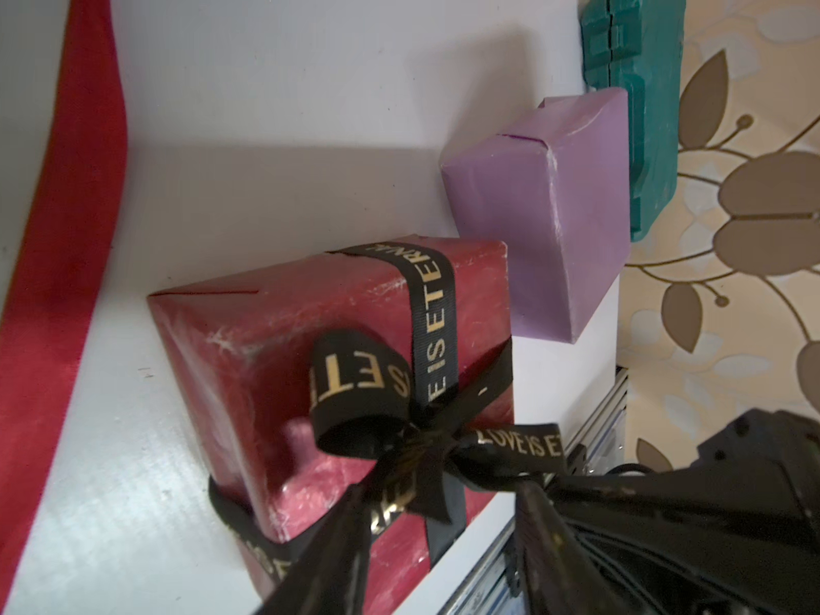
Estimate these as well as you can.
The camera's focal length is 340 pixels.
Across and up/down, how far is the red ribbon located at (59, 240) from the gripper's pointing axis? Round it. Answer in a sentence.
The alignment correction needed for the red ribbon located at (59, 240) in the gripper's own frame is 5 inches left and 2 inches up.
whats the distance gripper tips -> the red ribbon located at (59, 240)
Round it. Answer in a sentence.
The Euclidean distance from the gripper fingertips to the red ribbon located at (59, 240) is 6 inches.
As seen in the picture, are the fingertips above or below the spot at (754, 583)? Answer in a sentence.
In the picture, the fingertips are above the spot at (754, 583).
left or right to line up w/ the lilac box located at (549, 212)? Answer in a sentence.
The lateral correction needed for the lilac box located at (549, 212) is to the right.
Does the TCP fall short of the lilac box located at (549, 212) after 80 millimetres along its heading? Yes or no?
yes
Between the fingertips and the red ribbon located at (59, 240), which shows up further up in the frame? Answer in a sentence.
The red ribbon located at (59, 240) is further up in the frame.
